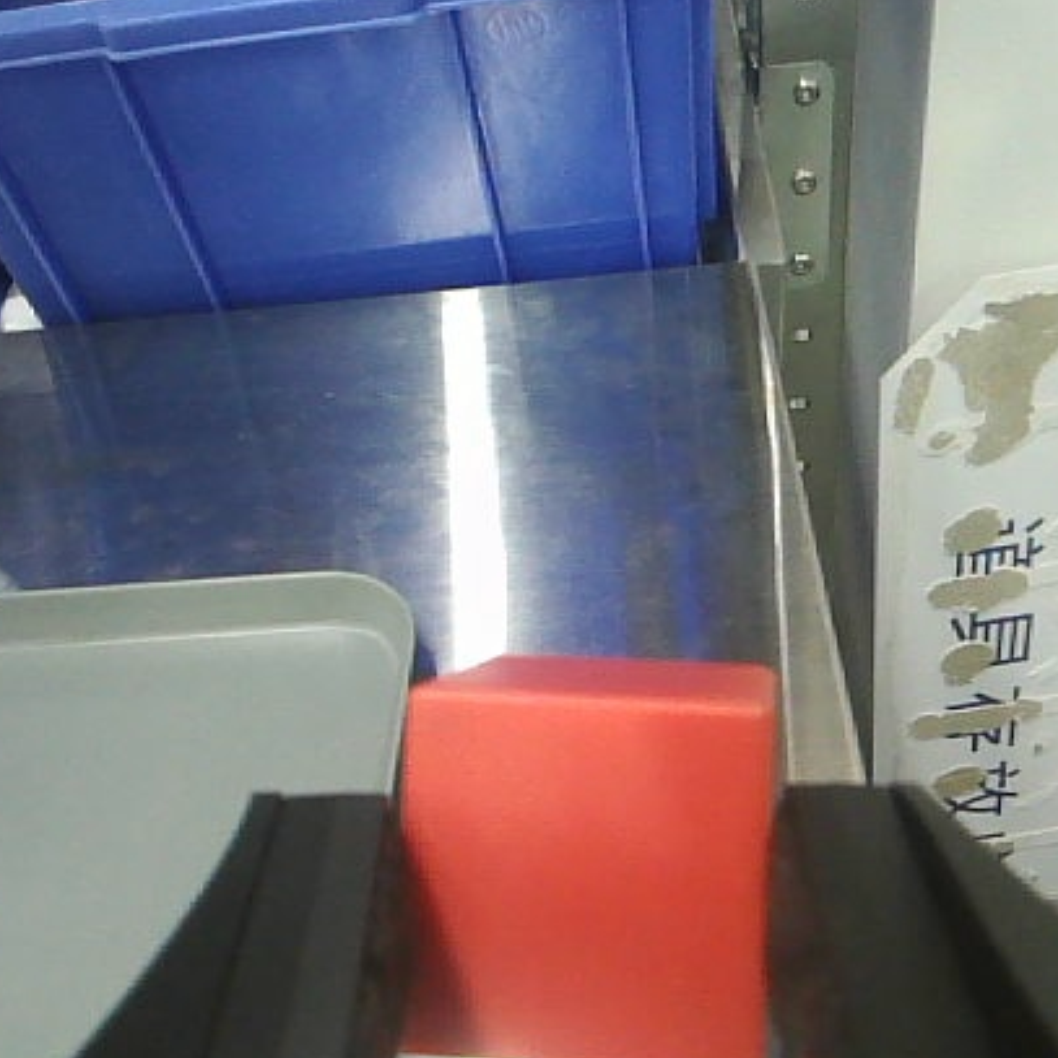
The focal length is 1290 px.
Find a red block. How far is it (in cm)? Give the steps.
Position in the image: (588, 799)
Edge pixels: (412, 862), (765, 875)
Apparent span = √((765 − 412)² + (875 − 862)²) = 353 px
Physical span ≈ 3.0 cm
Distance from the camera = focal length × physical span ÷ apparent span = 1290 × 3.0 ÷ 353 = 11.0 cm
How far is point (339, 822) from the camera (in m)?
0.106
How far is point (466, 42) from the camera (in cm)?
51.8
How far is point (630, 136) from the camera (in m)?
0.561
